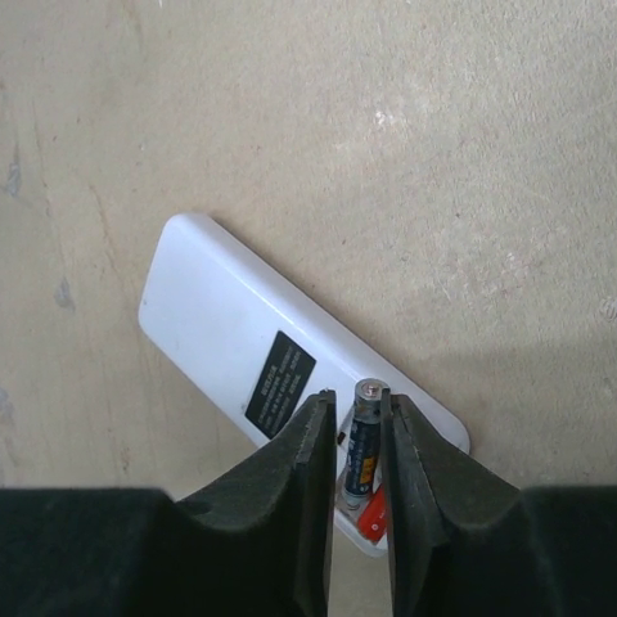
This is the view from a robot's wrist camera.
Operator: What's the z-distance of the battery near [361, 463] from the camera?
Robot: around 6.4 inches
